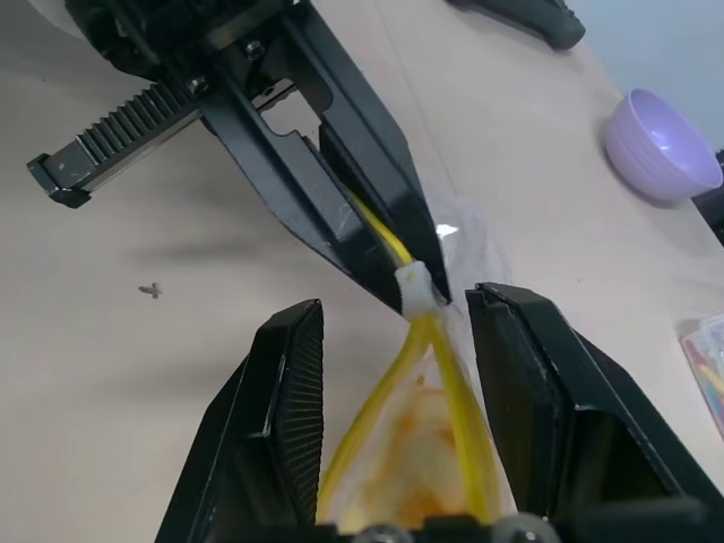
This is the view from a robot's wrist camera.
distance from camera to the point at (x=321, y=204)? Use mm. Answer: 107 mm
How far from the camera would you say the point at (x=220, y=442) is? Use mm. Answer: 62 mm
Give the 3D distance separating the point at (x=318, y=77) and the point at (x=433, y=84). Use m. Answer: 0.281 m
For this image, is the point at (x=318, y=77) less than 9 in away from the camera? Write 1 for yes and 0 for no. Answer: 1
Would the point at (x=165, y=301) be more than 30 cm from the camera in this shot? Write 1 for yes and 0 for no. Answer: 0
